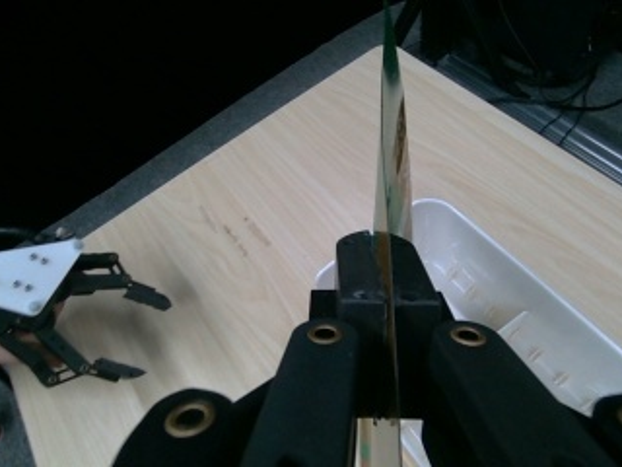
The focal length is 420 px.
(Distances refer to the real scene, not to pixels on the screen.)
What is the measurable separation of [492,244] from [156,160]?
127.9cm

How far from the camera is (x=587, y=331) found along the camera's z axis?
26.9 centimetres

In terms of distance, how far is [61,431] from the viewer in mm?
403

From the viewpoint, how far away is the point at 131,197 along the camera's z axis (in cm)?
134.1

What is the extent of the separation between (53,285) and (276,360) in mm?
193

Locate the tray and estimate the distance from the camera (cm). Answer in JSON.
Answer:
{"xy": [539, 320], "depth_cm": 30.8}

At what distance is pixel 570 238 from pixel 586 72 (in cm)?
119.3

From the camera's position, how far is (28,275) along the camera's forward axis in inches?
11.65

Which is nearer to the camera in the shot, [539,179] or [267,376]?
[267,376]

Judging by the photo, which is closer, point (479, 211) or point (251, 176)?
point (479, 211)

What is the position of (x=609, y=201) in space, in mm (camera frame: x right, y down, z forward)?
(296, -32, 404)

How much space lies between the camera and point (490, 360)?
0.202ft

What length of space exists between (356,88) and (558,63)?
40.69 inches

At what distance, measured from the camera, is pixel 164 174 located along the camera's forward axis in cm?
135.2

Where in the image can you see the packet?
[393, 146]

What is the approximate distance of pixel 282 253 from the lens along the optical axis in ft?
1.469

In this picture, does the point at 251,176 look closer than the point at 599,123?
Yes

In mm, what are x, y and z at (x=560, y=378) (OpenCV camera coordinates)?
(195, 113, 320)

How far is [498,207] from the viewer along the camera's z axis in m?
0.426
